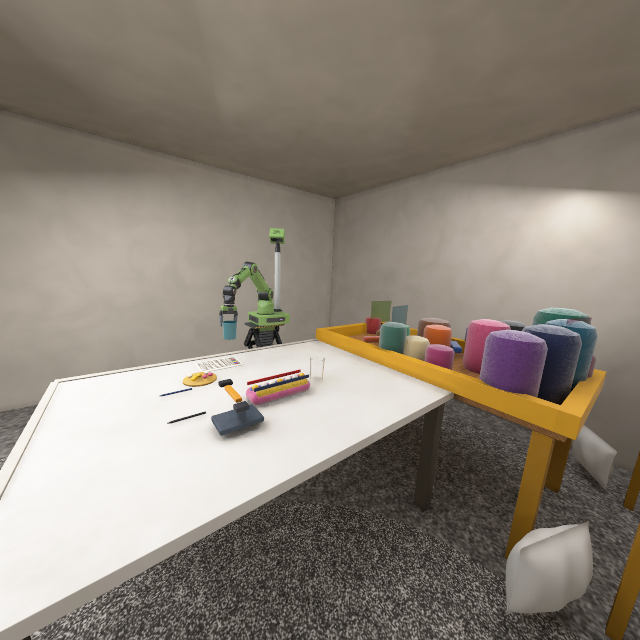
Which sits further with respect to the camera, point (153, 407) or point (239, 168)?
point (239, 168)

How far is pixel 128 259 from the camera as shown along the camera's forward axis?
8.669 feet

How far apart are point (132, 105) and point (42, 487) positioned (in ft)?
8.05

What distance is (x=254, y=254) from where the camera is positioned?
3.45 m

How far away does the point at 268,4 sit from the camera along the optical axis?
3.704 ft

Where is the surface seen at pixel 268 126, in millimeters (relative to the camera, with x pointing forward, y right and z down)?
(2094, -423, -1589)

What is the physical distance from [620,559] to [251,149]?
381.0 cm

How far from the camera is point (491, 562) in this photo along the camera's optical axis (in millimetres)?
1235

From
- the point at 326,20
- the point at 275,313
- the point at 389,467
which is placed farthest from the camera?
the point at 275,313

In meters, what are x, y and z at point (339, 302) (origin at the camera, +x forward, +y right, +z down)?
(4.230, 0.323, -0.290)

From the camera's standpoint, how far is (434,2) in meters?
1.09

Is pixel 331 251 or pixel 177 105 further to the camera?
pixel 331 251

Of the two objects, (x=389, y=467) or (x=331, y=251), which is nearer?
(x=389, y=467)

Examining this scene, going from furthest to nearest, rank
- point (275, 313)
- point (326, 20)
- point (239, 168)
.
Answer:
1. point (239, 168)
2. point (275, 313)
3. point (326, 20)

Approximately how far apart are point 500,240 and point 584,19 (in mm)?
1471

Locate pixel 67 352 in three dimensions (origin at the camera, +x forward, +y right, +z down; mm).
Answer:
(2481, -2457, 316)

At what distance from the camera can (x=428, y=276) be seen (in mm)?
2969

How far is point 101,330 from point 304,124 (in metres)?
2.75

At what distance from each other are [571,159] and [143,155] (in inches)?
149.48

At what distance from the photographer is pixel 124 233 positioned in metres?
2.59

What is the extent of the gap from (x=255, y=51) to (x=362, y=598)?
8.842 feet

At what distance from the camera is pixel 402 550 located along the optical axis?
1.27m

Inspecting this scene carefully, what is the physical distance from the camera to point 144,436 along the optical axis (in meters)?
0.92
